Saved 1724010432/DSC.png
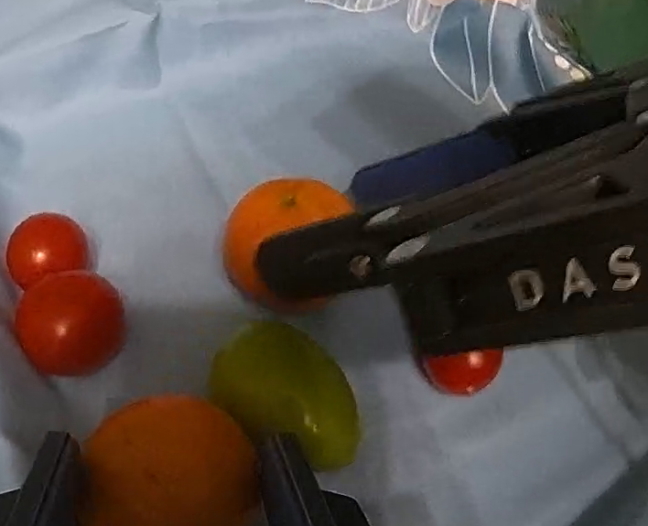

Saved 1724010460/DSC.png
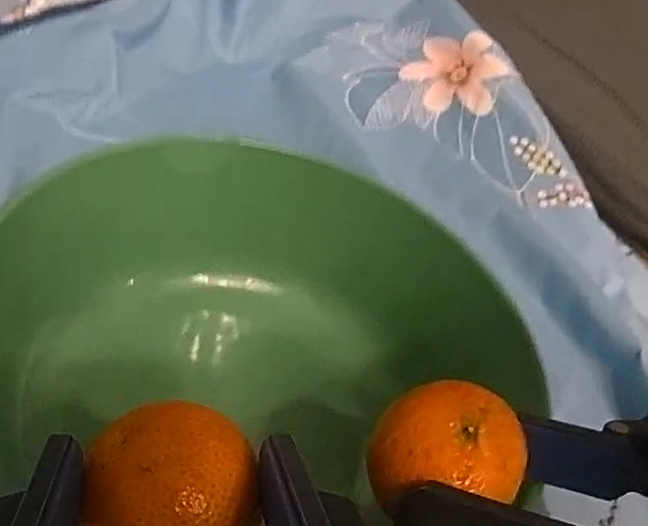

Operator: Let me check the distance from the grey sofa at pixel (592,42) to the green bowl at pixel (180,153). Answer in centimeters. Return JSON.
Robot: {"estimate_cm": 57.7}
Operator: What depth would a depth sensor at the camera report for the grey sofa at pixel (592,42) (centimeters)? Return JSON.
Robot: {"estimate_cm": 58.7}
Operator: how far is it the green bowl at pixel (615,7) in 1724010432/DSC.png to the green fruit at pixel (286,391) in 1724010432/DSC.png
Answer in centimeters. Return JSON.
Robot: {"estimate_cm": 28.1}
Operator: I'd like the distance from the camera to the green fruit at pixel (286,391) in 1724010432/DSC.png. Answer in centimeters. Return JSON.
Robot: {"estimate_cm": 13.1}
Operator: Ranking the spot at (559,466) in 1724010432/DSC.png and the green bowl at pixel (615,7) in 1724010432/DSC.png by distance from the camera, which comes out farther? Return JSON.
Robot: {"estimate": "green bowl at pixel (615,7) in 1724010432/DSC.png"}
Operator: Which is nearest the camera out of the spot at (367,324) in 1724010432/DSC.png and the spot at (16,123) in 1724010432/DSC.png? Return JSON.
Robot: {"estimate": "spot at (367,324) in 1724010432/DSC.png"}
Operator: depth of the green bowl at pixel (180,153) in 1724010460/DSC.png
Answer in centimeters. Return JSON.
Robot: {"estimate_cm": 22.3}
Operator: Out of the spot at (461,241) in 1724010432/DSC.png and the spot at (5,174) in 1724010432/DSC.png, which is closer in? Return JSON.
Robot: {"estimate": "spot at (461,241) in 1724010432/DSC.png"}
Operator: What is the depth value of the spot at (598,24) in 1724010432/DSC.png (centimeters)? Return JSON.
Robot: {"estimate_cm": 28.6}
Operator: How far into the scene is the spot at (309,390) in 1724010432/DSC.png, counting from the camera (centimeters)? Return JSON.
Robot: {"estimate_cm": 13.3}
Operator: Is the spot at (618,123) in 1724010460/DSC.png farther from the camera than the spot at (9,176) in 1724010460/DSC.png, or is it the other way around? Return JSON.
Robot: {"estimate": "spot at (618,123) in 1724010460/DSC.png"}
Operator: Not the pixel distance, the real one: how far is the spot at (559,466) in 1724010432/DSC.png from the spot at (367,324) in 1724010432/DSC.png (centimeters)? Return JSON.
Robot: {"estimate_cm": 7.8}
